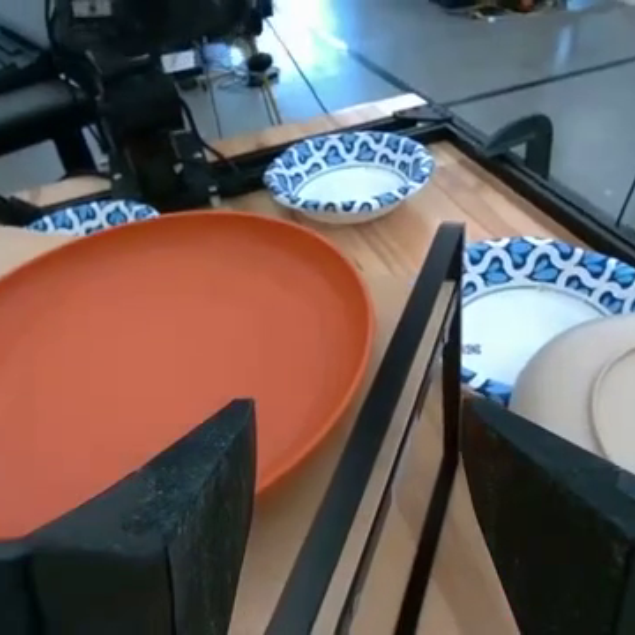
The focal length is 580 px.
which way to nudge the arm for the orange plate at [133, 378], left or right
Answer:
left
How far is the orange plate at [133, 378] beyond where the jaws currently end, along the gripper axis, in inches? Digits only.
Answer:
5.1
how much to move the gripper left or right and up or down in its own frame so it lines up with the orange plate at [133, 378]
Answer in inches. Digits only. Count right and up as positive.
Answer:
(-3.5, -2.2)
